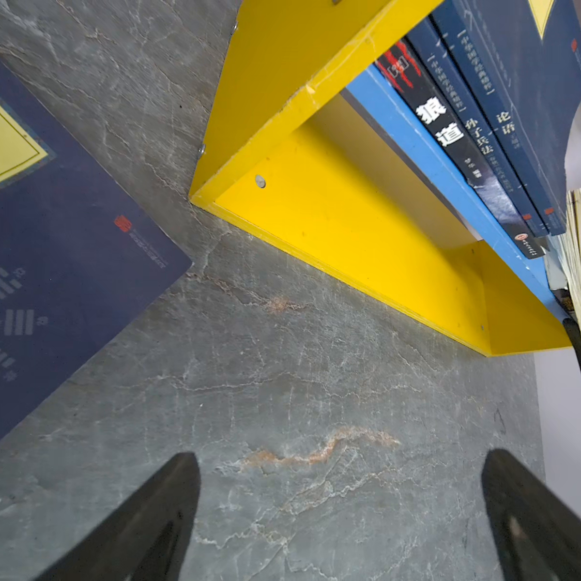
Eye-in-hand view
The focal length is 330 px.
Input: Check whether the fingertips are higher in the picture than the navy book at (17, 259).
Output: No.
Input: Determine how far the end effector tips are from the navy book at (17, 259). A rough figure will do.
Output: About 6 inches.
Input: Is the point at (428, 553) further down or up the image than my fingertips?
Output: Down.
